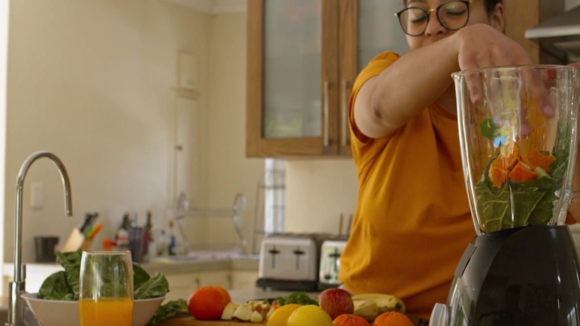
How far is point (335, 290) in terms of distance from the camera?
1.13m

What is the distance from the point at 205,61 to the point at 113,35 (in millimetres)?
794

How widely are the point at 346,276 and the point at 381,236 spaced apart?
4.4 inches

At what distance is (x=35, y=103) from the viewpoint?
3583 mm

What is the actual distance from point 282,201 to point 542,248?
3761 millimetres

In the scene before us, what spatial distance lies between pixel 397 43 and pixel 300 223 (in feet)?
2.96

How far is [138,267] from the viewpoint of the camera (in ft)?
4.13

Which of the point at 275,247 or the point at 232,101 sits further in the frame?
the point at 232,101

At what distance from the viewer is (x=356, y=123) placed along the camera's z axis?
1.23 metres

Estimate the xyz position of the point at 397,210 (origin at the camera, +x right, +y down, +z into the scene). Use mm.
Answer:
(186, 82, 1284)

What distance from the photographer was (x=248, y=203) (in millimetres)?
4518

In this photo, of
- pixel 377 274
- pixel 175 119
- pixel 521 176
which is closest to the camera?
pixel 521 176

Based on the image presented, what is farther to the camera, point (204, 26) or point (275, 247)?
point (204, 26)

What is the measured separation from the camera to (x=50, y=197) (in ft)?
11.9

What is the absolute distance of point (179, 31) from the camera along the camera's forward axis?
176 inches

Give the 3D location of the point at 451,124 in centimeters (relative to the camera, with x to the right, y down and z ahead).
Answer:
(28, -7, 130)

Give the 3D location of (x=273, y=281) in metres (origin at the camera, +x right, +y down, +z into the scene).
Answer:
(-0.06, 0.43, 2.72)

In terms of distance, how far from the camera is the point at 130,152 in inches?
163

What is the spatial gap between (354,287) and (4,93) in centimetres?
260

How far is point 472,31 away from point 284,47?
200cm

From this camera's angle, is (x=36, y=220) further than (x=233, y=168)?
No

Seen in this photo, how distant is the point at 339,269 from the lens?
2.62m

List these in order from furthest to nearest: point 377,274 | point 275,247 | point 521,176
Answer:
point 275,247 → point 377,274 → point 521,176
